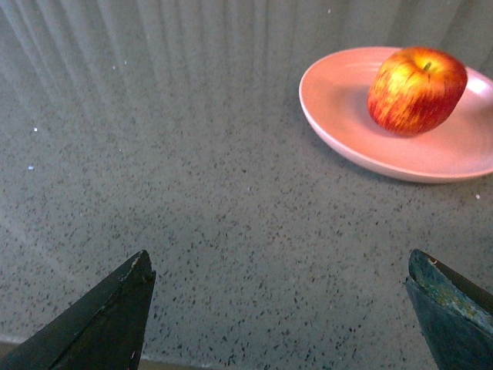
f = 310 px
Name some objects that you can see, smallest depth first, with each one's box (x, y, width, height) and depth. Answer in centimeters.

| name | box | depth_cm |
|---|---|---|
| red yellow apple | [367, 47, 101, 89] | 23.6 |
| pink plate | [299, 47, 194, 136] | 32.3 |

